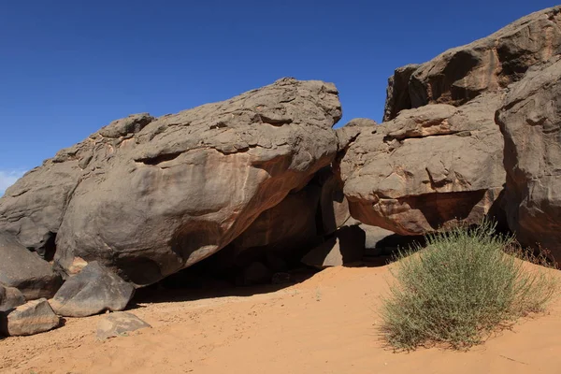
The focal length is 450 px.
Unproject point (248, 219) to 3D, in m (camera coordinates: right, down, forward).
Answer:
(-0.59, 0.59, 8.23)

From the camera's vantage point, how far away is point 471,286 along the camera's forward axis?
3660 mm

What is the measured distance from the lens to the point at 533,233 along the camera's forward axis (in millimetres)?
5547

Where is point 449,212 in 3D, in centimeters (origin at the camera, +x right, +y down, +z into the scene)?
(291, 44, 773)

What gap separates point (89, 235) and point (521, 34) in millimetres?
8316

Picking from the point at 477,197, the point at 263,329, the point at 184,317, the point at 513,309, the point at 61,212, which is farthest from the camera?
the point at 61,212

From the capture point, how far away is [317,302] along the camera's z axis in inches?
248

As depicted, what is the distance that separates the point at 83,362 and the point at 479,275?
3.63 metres

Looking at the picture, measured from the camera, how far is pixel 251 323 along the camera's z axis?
5414 millimetres

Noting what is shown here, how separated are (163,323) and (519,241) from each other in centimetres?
476

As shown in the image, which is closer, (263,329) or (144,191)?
(263,329)

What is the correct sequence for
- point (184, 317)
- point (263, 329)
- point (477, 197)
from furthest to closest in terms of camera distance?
point (477, 197) → point (184, 317) → point (263, 329)

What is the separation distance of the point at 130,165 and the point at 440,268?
228 inches

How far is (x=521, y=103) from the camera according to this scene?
567 centimetres

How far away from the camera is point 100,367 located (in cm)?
407

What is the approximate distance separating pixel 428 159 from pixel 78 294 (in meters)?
5.97

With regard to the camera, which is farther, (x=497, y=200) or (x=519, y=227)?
(x=497, y=200)

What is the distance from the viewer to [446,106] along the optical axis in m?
8.39

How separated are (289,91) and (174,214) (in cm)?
339

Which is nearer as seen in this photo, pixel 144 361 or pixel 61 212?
pixel 144 361

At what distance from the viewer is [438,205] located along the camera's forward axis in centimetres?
778

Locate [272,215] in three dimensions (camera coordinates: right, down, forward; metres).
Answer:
(-0.17, 0.63, 9.88)

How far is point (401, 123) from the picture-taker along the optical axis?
845cm
